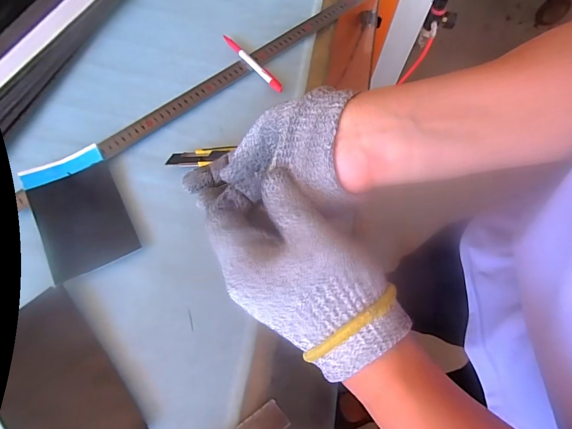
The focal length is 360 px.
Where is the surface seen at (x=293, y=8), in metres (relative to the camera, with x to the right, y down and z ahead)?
(0.013, -0.346, 0.610)

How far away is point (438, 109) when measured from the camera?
21.2 centimetres

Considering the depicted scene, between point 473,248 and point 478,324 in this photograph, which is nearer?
point 478,324

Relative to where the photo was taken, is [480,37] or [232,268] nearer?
[232,268]

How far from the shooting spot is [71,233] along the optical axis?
42.5 centimetres

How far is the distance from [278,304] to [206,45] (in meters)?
0.52

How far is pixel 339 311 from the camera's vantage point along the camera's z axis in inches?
6.98

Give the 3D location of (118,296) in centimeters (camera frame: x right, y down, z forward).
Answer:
(-18.7, 9.2, 40.6)

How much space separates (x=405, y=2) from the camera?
0.89 m

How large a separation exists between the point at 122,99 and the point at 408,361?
513 mm

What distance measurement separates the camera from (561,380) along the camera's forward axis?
224 mm

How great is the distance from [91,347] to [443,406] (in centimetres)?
35.6

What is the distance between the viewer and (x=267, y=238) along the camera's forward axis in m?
0.20

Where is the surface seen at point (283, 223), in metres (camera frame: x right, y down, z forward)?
(-0.002, 0.005, 0.200)

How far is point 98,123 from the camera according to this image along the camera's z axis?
505 mm

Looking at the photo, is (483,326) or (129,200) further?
(129,200)

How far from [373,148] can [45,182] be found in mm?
426

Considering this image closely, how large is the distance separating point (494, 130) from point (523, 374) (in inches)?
8.24

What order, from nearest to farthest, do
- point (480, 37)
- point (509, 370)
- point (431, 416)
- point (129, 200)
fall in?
1. point (431, 416)
2. point (509, 370)
3. point (129, 200)
4. point (480, 37)

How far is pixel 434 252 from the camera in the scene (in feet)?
2.12

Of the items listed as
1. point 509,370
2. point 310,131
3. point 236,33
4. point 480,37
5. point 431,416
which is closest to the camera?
point 431,416

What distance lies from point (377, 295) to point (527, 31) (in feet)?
7.30

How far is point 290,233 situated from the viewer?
194 mm
